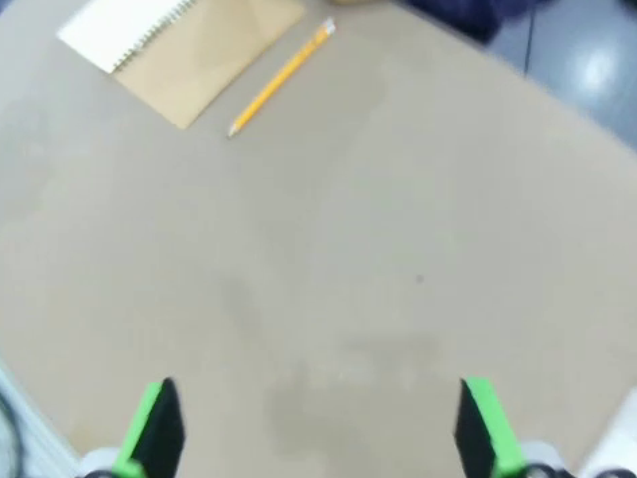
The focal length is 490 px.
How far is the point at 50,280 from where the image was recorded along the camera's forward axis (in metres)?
0.47

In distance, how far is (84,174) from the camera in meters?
0.50

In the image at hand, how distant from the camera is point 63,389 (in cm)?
43.3

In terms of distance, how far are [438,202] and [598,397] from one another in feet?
0.78

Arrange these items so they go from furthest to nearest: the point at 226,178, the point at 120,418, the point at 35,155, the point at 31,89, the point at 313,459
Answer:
the point at 31,89
the point at 35,155
the point at 226,178
the point at 120,418
the point at 313,459

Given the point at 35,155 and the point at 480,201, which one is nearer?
the point at 480,201

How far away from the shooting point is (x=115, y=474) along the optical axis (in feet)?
0.29

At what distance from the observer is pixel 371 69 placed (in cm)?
50.1

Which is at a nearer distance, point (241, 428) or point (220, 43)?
point (241, 428)

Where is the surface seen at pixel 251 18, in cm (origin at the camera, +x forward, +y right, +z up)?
(53.9, -8.1, 26.3)

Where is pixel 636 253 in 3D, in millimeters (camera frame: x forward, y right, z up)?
(412, 313, -12)

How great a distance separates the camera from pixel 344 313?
427mm

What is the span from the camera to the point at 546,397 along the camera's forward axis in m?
0.38

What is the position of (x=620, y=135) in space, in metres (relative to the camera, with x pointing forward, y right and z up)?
(1.399, 1.007, 0.355)

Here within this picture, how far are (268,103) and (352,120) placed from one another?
91 mm

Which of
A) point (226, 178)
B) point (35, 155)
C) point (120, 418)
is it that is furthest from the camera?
point (35, 155)

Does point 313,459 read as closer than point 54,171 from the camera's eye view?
Yes

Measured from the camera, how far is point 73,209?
49.0 centimetres

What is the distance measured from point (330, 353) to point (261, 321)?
0.224ft

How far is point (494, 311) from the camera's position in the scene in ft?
1.36

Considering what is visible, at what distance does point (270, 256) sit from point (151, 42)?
0.32 m

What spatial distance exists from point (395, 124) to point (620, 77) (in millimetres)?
1488

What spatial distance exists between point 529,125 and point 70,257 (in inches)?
19.61
